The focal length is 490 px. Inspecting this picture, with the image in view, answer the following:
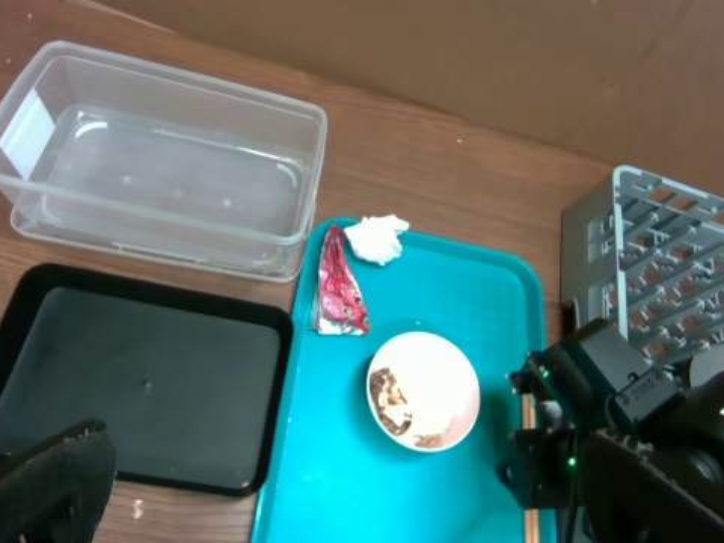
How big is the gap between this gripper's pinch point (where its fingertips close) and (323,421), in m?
0.432

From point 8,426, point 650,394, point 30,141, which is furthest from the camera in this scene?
point 30,141

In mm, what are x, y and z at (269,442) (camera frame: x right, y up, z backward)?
(-91, -167, -476)

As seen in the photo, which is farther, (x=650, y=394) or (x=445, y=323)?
(x=445, y=323)

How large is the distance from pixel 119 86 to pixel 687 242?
2.539 ft

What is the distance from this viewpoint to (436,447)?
1.605 feet

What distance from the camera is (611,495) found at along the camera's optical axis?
0.087 metres

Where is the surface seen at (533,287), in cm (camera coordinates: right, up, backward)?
(21.8, -2.0, -63.0)

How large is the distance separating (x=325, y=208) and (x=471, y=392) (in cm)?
28.3

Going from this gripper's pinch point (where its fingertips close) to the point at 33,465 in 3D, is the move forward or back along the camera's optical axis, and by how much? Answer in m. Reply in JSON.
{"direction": "back", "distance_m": 0.024}

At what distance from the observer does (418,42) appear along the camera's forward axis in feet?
2.128

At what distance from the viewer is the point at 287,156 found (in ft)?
2.062

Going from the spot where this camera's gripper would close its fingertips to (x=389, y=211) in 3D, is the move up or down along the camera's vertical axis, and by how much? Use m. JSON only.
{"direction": "up", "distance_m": 0.112}

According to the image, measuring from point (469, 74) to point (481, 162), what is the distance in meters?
0.122

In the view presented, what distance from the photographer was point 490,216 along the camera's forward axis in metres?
0.681

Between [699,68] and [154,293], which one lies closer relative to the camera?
[154,293]

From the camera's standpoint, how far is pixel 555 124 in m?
0.730

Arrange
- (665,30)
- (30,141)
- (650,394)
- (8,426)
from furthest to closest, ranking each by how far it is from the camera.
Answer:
(665,30) > (30,141) > (8,426) > (650,394)

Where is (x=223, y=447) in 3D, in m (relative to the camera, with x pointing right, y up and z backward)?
(-0.135, -0.172, -0.474)

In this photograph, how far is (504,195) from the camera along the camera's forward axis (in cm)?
70.3

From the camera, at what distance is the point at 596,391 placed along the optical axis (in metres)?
0.361

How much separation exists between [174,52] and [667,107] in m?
0.686

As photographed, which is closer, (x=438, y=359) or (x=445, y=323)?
(x=438, y=359)

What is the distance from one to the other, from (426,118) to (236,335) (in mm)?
431

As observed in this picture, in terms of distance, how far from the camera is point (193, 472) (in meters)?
0.459

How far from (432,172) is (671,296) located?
0.368 m

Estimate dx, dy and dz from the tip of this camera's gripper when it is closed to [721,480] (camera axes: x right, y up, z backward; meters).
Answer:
(0.216, -0.089, -0.196)
